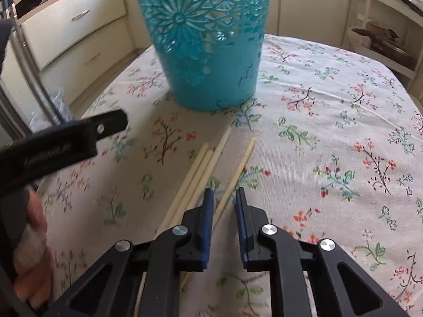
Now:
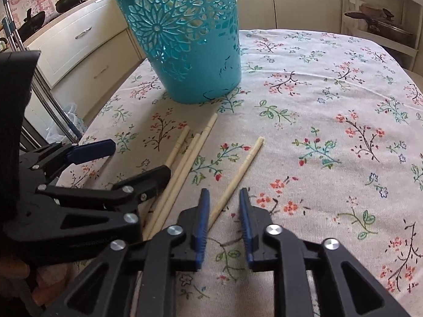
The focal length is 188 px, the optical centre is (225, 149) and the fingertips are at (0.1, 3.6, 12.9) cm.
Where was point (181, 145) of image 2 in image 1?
[191, 161]
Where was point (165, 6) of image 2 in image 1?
out of view
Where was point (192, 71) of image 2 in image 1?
[210, 75]
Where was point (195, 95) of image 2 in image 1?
[208, 103]
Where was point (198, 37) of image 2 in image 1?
[226, 38]
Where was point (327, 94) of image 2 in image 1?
[344, 118]
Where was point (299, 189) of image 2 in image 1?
[321, 222]
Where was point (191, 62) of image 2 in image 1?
[211, 65]
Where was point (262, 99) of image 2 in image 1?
[280, 117]
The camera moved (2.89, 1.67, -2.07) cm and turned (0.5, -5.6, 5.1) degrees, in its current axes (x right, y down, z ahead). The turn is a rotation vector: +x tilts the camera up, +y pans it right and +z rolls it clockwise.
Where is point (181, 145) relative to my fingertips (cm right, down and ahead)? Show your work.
Match in image 1: (191, 161)
Lens distortion: small
Without the rotation = (191, 161) rotated by (-0.5, 5.6, -5.1) degrees = (211, 165)
Parallax in x = 211 - 181 = 30 px
Pixels from centre = 211 - 225 = -14 px
Depth = (focal length × move right - pixels from centre × move ahead) / parallax = (188 × 2.89 - (-14) × (-2.07)) / 30 = (543.32 - 28.98) / 30 = 514.34 / 30 = 17.1 cm
Right of the camera = (x - centre x) × depth / focal length = (181 - 225) × 17.1 / 188 = -4.0 cm
Down from the camera = (y - centre y) × depth / focal length = (145 - 149) × 17.1 / 188 = -0.4 cm
From the fingertips = (right, down, depth) - fingertips = (-4.0, -0.4, 17.1) - (0.1, 3.6, 12.9) = (-4.1, -4.0, 4.2) cm
Would closing now pinch that exact spot? no
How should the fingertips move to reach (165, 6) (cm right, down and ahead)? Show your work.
Match in image 1: out of view, so can't triangulate
Estimated depth ≈ 11.1 cm
Right of the camera ≈ -4.7 cm
Down from the camera ≈ -11.3 cm
From the fingertips = (right, down, depth) - fingertips = (-4.7, -11.3, 11.1) - (0.1, 3.6, 12.9) = (-4.8, -14.9, -1.8) cm
Would closing now pinch that exact spot? no
